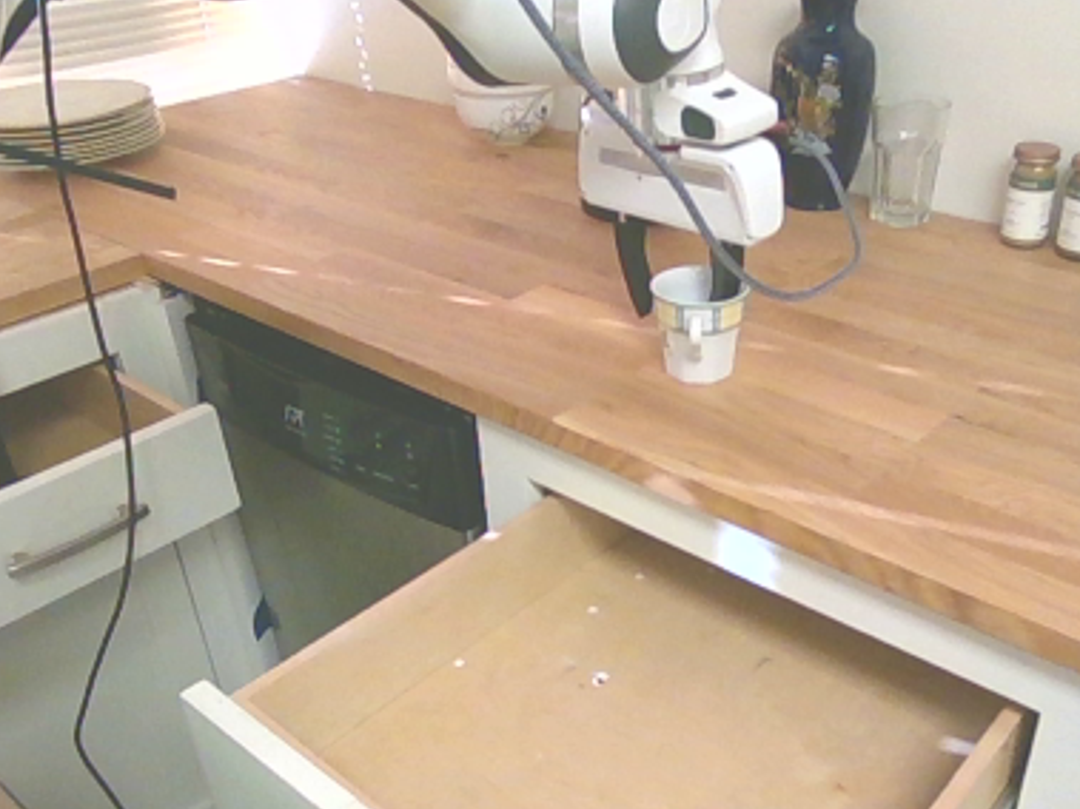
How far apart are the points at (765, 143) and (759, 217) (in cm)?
5.5
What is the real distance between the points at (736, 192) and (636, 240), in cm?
14.0
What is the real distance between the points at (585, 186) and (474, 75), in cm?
18.2
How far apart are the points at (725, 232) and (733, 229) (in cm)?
1.0
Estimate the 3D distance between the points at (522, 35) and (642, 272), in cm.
26.5
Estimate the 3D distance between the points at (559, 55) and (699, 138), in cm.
12.8
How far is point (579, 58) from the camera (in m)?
0.745
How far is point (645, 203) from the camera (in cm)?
91.8
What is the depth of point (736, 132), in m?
0.812
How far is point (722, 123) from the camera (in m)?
0.807
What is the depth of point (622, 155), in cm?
91.7
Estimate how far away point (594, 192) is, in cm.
95.8
